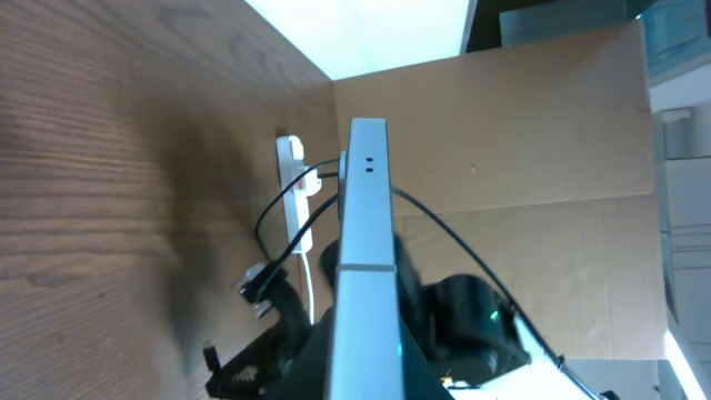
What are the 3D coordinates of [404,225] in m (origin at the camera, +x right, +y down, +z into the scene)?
(0.132, 0.068, 1.029)

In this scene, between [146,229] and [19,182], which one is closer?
[19,182]

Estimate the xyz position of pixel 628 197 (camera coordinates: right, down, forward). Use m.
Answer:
(0.651, -0.009, 0.863)

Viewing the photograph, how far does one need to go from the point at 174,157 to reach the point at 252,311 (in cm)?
23.6

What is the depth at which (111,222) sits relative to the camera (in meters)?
0.293

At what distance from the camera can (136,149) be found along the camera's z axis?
1.066 feet

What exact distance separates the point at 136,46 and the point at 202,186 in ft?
0.502

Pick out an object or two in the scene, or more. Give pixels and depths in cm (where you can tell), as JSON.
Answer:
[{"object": "phone", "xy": [367, 211]}, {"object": "brown cardboard wall", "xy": [501, 132], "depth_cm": 92.6}]

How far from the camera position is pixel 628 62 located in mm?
841

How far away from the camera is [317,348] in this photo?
0.230ft

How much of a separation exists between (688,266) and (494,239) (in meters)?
2.858

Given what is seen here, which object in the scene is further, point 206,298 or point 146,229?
point 206,298

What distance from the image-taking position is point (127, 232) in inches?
12.11

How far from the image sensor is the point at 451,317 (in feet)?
0.927

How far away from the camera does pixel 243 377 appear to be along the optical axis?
1.054ft

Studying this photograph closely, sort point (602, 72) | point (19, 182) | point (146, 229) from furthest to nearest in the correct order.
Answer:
point (602, 72) → point (146, 229) → point (19, 182)

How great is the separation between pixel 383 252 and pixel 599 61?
3.352 feet

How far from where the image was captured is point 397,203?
103.3 cm
